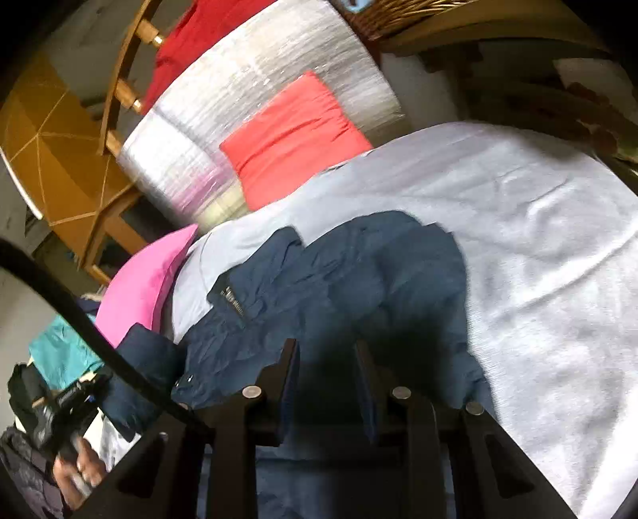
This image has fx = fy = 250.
Question: Range to the surface at [202, 153]? Reply in plain English.
Answer: It's about 29.1 in away.

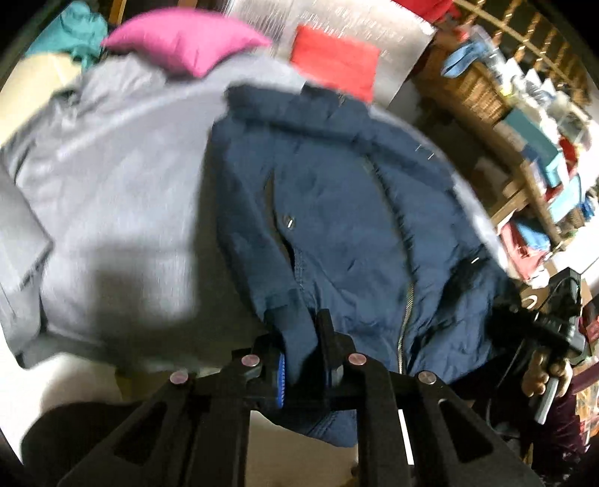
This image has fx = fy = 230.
Question: Range to the surface at [447, 253]? Reply in plain English.
Answer: It's about 11.1 in away.

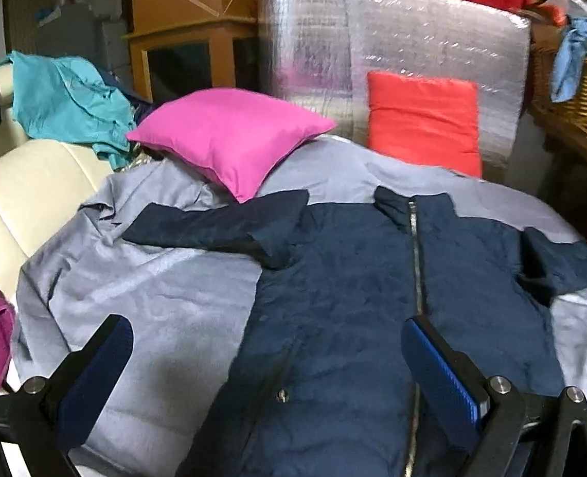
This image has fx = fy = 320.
Question: Range to the surface at [180, 57]? Reply in plain English.
Answer: It's about 37.3 in away.

